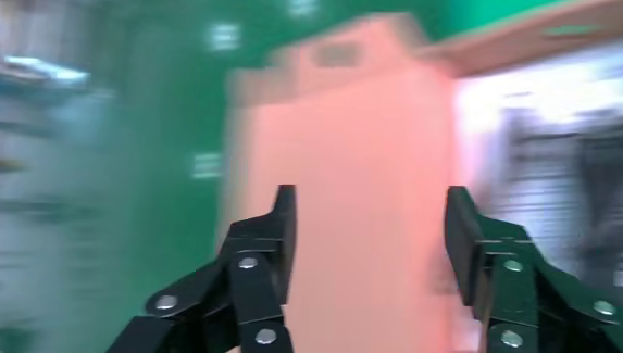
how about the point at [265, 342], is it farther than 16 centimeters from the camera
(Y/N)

N

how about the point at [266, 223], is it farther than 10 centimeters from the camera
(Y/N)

Y

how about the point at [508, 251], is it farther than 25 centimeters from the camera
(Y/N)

N

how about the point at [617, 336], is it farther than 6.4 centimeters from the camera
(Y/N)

Y

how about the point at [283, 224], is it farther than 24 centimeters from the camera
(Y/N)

N

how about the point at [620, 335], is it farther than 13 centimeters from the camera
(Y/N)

N

